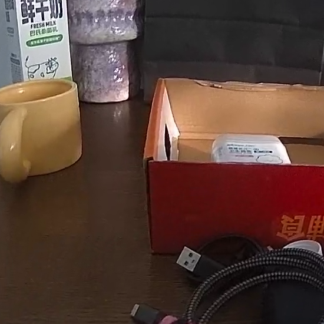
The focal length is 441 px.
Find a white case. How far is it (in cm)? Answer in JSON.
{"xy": [250, 149], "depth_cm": 35.3}
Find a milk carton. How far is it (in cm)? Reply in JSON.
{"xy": [38, 16], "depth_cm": 50.1}
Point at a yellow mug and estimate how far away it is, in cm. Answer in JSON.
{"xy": [35, 137], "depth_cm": 38.7}
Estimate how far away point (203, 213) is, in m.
0.284
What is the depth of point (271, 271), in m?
0.247
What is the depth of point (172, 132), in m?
0.443
